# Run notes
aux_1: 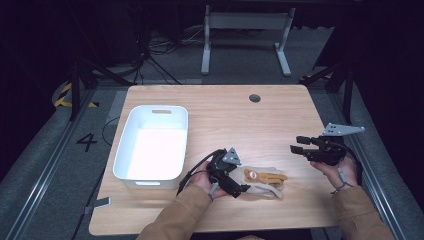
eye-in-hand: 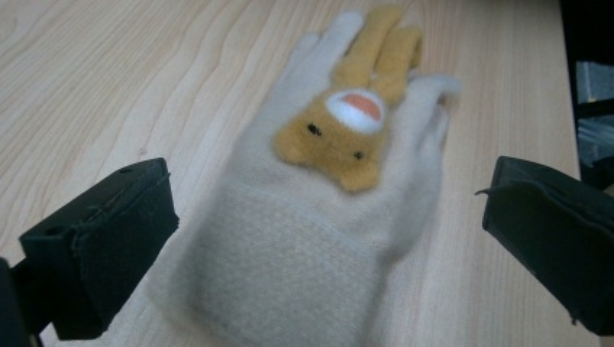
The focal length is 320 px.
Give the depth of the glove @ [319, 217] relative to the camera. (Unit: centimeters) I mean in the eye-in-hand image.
Around 10.9 cm.
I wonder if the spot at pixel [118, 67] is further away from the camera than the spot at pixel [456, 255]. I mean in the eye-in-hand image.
Yep.
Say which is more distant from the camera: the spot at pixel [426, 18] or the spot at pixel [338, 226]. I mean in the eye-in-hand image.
The spot at pixel [426, 18].
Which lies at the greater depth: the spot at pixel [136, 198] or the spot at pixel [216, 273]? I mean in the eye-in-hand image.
The spot at pixel [216, 273].
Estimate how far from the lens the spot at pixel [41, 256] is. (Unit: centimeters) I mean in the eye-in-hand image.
Around 5.3 cm.
